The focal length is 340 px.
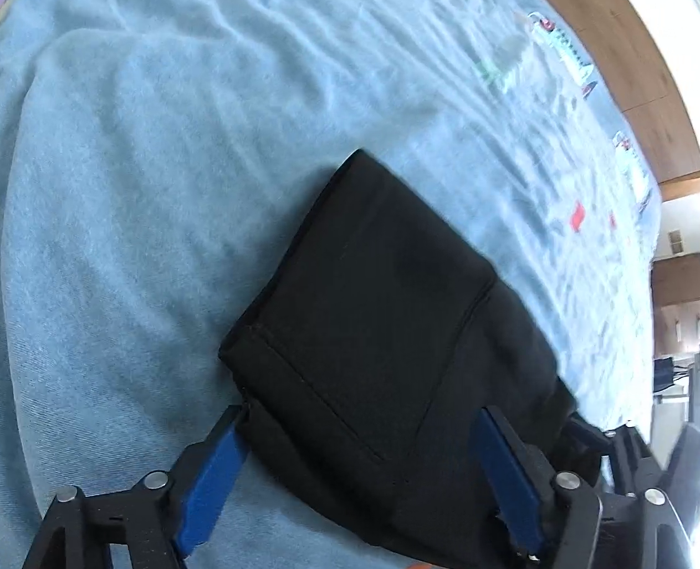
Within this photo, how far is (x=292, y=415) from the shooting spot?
0.15 m

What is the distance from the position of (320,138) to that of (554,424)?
319mm

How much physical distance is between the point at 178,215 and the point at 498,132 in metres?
0.37

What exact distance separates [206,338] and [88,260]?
71mm

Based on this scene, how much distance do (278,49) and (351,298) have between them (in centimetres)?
20.8

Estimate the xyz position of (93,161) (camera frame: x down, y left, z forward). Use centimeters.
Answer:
(-6.6, 12.9, 12.8)

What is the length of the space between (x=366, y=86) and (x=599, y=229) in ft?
2.04

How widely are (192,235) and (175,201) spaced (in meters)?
0.02

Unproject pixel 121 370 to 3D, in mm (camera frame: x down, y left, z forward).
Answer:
(36, 104, 126)

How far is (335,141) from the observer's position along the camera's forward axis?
23.6 centimetres

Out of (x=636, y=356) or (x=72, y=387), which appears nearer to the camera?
(x=72, y=387)

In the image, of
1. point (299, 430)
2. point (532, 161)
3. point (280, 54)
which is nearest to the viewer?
point (299, 430)

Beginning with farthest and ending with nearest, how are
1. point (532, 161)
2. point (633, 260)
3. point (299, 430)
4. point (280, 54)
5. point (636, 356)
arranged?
point (633, 260)
point (636, 356)
point (532, 161)
point (280, 54)
point (299, 430)

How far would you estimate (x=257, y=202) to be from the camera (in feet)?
0.63

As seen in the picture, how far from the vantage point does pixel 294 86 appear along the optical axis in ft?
0.74

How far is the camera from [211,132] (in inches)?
7.00

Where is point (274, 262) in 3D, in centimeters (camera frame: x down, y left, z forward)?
(-1.3, 4.2, 18.8)

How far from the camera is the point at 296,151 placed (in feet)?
0.71

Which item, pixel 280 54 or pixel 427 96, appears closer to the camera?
pixel 280 54

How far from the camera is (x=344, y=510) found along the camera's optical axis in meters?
0.16

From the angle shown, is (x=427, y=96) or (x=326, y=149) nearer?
(x=326, y=149)

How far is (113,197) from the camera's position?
135 mm

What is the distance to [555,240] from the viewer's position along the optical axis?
39.9 cm
